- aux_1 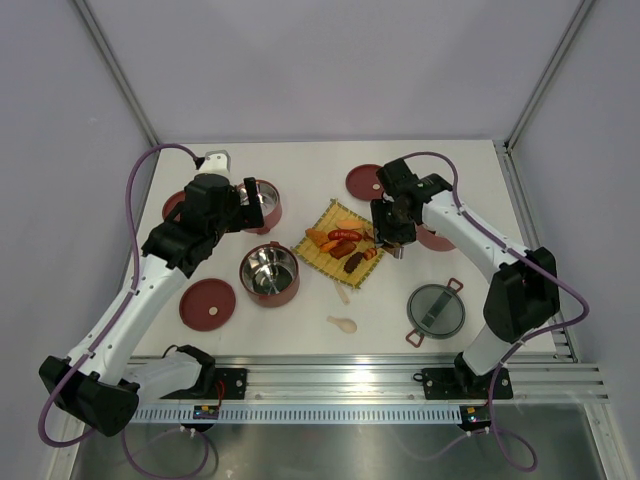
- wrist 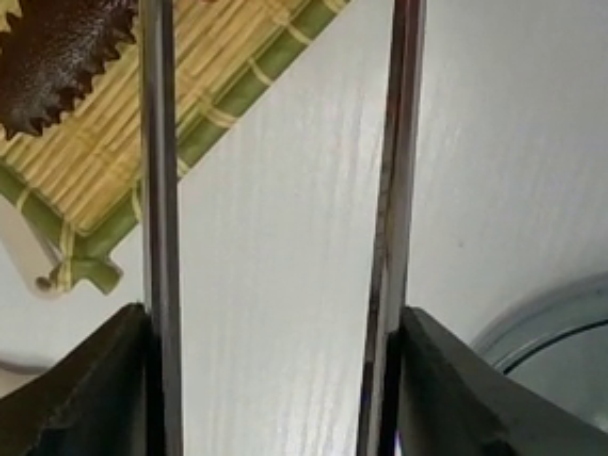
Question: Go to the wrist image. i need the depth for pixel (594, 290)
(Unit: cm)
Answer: 28.0 cm

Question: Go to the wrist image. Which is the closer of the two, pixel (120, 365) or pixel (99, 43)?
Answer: Pixel (120, 365)

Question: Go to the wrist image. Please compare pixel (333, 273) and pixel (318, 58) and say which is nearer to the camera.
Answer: Pixel (318, 58)

